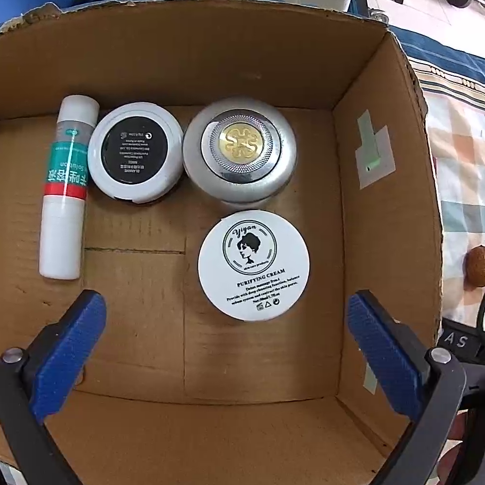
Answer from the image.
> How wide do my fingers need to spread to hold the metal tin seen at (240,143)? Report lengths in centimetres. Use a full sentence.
To fit around the metal tin seen at (240,143), the fingers should spread 6.8 centimetres.
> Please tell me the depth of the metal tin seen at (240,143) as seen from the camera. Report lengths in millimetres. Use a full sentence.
The depth of the metal tin seen at (240,143) is 170 millimetres.
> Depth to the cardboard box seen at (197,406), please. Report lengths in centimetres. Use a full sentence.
The camera is separated from the cardboard box seen at (197,406) by 18.9 centimetres.
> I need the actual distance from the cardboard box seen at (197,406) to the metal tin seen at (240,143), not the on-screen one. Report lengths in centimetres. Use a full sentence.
The distance from the cardboard box seen at (197,406) to the metal tin seen at (240,143) is 19.2 centimetres.
